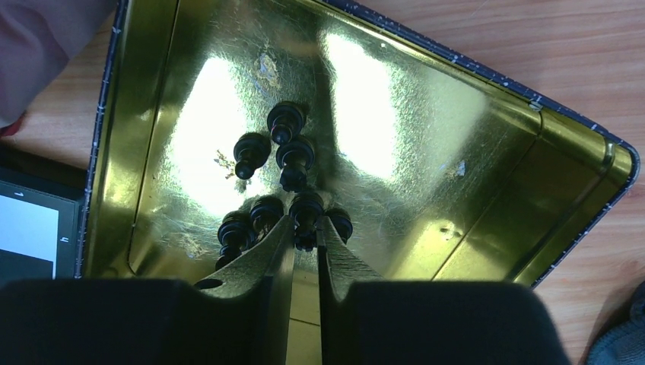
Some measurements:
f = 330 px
Out of the spot at pixel x=189, y=258 and the spot at pixel x=586, y=55, the one further from the camera is the spot at pixel x=189, y=258.
The image puts the shiny gold rectangular tin tray @ x=366, y=114 at a depth of 0.15 m.
In camera coordinates, the spot at pixel x=588, y=344 has a depth of 0.24 m.
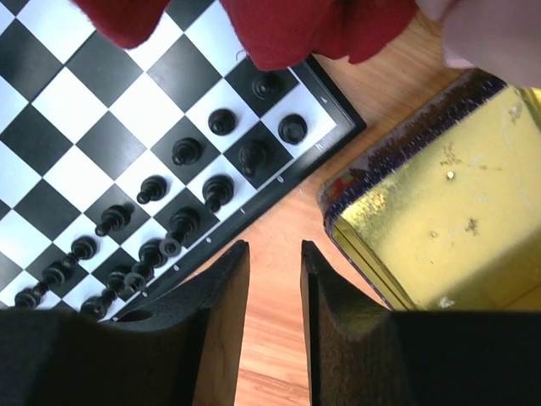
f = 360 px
Out of the spot at pixel x=384, y=42 and the rectangular gold metal tin @ x=475, y=194, the one further from the camera is the rectangular gold metal tin @ x=475, y=194.
The image puts the square chequered board @ x=35, y=110 at a depth of 0.22 m.
In camera coordinates, the spot at pixel x=105, y=101 has a depth of 0.22 m.
